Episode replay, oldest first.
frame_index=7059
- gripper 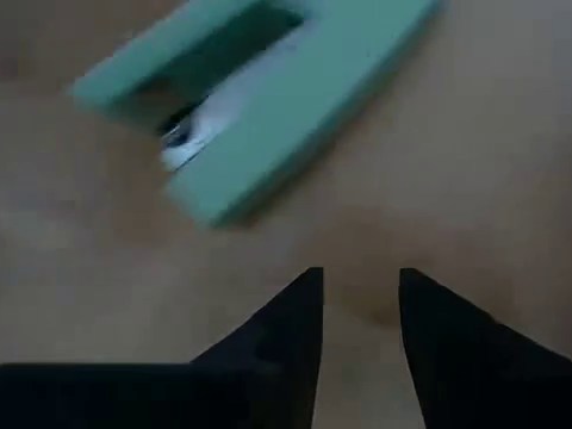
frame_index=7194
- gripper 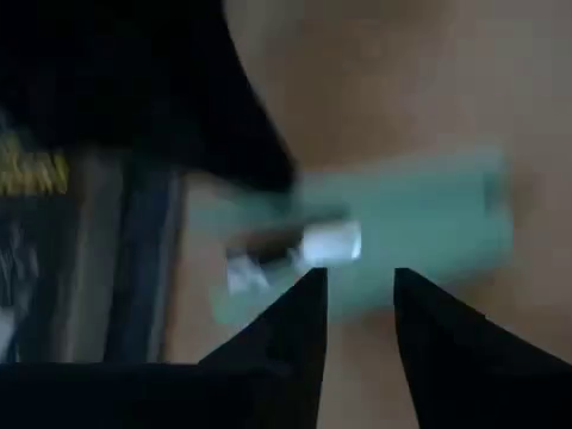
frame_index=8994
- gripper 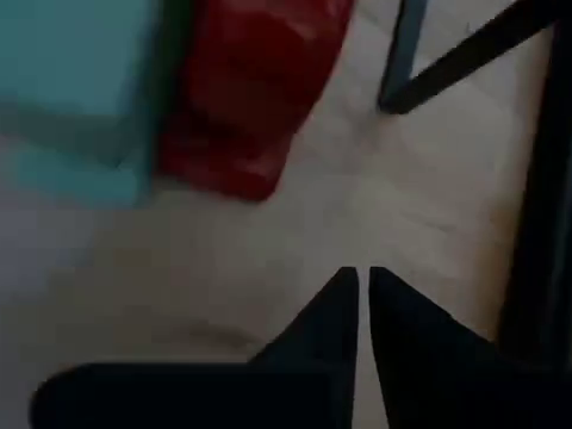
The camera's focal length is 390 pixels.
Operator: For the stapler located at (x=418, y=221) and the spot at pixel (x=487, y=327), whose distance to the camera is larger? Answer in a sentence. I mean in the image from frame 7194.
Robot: The stapler located at (x=418, y=221) is further away.
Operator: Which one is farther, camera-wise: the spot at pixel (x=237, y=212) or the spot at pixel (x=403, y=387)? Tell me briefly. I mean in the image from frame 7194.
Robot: Probably the spot at pixel (x=237, y=212).
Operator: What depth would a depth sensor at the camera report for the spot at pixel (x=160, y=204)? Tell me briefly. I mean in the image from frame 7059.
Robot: 4.4 inches.
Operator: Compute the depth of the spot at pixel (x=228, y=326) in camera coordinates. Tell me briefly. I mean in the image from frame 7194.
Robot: Around 6.2 inches.
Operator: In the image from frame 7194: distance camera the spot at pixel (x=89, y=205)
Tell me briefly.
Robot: 7.5 inches or so.
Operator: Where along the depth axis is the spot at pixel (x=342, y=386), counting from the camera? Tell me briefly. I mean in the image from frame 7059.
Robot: Close to 3.8 inches.
